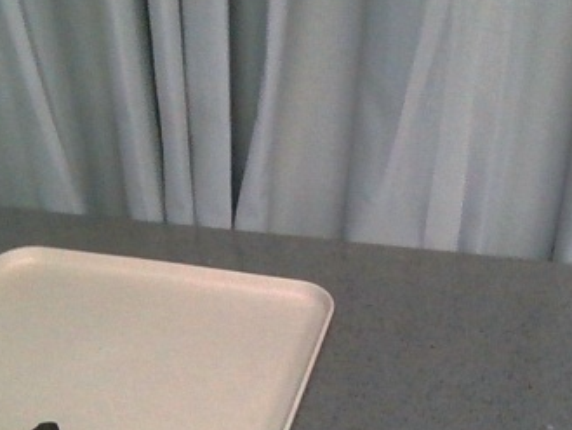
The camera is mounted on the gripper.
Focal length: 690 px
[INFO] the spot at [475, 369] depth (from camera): 19.2 inches
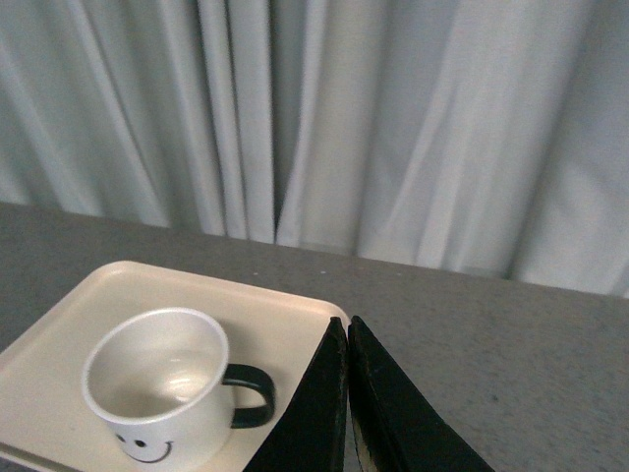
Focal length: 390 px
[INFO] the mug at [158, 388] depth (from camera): 13.5 inches
